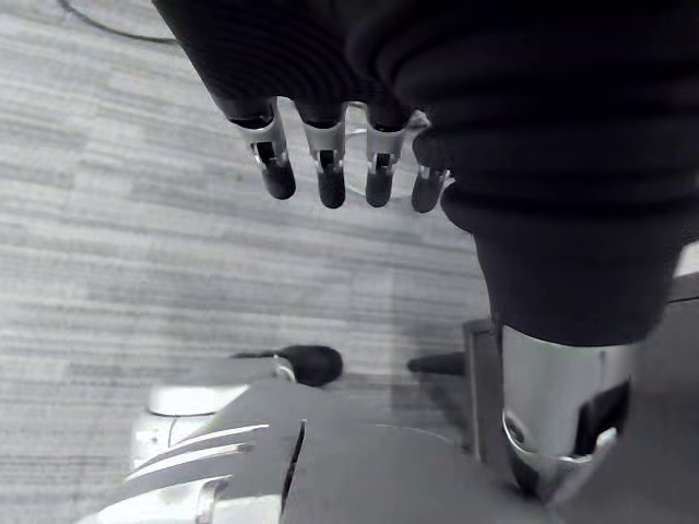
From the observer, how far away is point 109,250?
540 millimetres

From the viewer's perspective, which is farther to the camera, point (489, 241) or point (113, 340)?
point (113, 340)

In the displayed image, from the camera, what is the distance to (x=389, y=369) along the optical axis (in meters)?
0.629

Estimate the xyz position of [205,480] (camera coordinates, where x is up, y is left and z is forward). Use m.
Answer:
(-0.062, 0.046, 0.098)

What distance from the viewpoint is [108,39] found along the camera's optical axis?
2.086ft

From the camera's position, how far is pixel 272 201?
0.648m

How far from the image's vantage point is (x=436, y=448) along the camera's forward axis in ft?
0.383

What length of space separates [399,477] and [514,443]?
3.4 cm

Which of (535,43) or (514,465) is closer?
(535,43)

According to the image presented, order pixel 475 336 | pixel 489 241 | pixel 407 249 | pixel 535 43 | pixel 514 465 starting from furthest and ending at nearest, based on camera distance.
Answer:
pixel 407 249 → pixel 475 336 → pixel 514 465 → pixel 489 241 → pixel 535 43

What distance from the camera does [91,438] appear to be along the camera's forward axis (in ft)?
1.536

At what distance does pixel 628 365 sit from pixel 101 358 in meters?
0.630

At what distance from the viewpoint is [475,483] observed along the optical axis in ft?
0.311

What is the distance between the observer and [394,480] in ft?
0.299

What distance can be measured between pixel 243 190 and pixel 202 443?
576 millimetres

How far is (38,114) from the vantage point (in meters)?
0.563

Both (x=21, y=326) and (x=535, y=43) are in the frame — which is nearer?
(x=535, y=43)

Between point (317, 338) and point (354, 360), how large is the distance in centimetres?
8.1

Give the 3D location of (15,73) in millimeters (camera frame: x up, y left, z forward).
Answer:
(354, 612, 568)

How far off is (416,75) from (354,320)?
0.592 meters

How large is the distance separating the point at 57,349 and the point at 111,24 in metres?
0.631

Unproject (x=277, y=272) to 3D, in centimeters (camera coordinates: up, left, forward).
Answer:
(0.1, 15.3, 61.4)

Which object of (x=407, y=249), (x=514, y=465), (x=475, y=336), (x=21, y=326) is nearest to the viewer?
(x=514, y=465)
